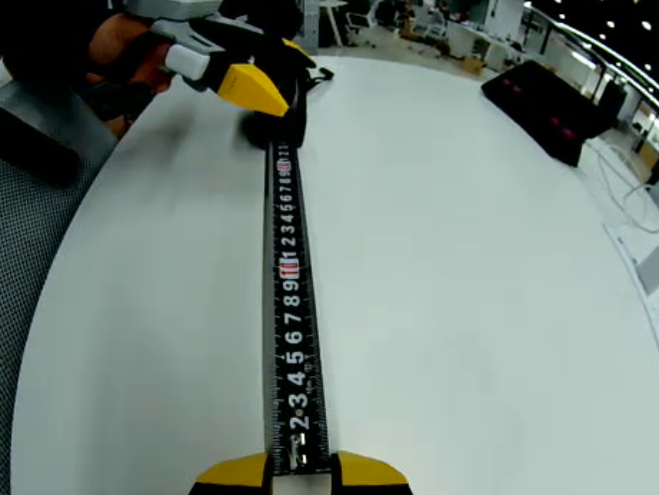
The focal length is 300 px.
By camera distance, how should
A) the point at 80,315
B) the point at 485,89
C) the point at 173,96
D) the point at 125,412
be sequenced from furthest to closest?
1. the point at 485,89
2. the point at 173,96
3. the point at 80,315
4. the point at 125,412

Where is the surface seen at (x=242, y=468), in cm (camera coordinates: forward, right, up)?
(7.3, -2.6, -6.8)

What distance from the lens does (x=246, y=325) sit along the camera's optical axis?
5.86 inches

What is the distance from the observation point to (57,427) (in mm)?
95

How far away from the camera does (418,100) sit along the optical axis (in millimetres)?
338

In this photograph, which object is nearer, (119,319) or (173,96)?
(119,319)

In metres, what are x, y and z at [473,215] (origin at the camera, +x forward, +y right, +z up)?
(0.215, 0.111, 0.028)

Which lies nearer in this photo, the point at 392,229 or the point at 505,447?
the point at 505,447

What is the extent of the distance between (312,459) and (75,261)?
0.214m

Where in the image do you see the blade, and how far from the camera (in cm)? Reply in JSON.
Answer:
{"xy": [288, 271], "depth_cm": 14.9}

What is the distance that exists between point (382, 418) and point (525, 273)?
0.482ft

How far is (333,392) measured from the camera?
13.0cm

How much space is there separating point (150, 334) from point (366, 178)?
0.182 metres

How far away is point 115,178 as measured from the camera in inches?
9.25

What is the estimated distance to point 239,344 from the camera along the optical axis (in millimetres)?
142

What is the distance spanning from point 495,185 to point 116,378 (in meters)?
0.319

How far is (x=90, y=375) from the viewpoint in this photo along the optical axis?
120mm

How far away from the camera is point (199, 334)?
0.143 metres
